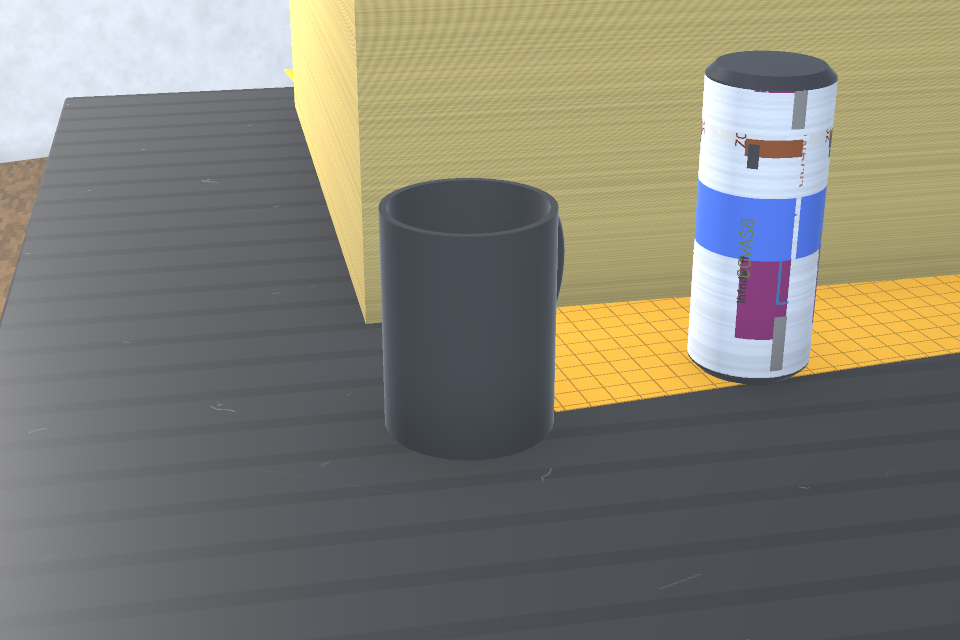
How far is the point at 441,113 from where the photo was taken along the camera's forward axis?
2.091ft

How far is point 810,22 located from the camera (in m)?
0.656

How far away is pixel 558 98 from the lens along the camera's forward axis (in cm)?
64.6

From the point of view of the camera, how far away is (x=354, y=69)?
63.1 centimetres

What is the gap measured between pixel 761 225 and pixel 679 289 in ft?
0.405

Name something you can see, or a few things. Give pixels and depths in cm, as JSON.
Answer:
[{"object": "can", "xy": [760, 213], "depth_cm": 57.5}]

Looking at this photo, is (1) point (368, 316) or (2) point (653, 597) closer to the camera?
(2) point (653, 597)

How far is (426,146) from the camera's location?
2.107ft

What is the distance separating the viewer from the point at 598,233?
0.676 meters

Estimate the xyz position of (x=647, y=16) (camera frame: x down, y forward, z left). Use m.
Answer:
(-0.136, 0.639, -0.075)

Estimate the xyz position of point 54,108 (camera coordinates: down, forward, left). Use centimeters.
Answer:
(-46.0, 309.4, 92.5)

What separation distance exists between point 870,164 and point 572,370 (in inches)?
7.52

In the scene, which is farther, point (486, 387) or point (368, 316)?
point (368, 316)

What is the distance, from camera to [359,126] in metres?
0.632

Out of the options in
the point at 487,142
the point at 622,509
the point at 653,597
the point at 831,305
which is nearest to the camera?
the point at 653,597

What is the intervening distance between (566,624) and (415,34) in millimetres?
284

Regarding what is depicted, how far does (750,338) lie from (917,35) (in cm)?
18.4

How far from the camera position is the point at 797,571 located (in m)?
0.480
